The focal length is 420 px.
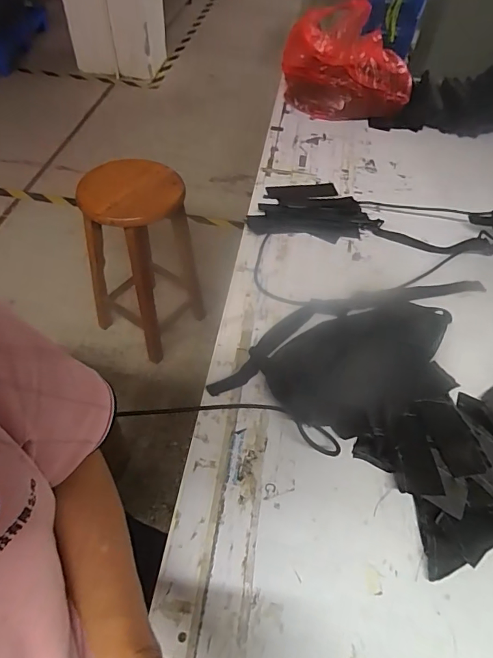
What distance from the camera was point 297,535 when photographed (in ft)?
1.56

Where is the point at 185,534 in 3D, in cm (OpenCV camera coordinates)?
(-6.7, 22.3, 46.9)

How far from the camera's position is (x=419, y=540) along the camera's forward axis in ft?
1.56

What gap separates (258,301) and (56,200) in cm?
177.1

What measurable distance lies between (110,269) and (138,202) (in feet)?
2.29

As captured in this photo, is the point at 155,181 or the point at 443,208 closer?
the point at 443,208

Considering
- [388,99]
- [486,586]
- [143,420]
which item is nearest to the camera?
[486,586]

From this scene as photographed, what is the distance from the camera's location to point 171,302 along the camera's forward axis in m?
1.59

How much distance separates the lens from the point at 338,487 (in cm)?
50.6

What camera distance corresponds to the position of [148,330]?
1341 mm

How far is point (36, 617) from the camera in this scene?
10.55 inches

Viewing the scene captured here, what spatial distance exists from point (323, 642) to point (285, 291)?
459mm

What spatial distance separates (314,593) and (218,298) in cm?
127.0

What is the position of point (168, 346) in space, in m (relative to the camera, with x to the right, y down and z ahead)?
(-0.286, 0.063, 1.555)

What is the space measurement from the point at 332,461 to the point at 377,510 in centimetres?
7.2

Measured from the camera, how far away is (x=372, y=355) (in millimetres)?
604

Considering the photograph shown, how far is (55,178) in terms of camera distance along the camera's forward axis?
87.97 inches

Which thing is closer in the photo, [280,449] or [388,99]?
[280,449]

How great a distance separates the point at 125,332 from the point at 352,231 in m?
1.07

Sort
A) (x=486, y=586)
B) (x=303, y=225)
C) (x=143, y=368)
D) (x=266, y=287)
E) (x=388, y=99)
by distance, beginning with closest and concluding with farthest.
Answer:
1. (x=486, y=586)
2. (x=266, y=287)
3. (x=303, y=225)
4. (x=388, y=99)
5. (x=143, y=368)

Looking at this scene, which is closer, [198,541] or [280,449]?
[198,541]

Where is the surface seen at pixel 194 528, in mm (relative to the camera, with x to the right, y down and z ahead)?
(-58, 219, 472)

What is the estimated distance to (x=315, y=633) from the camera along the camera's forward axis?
0.42m
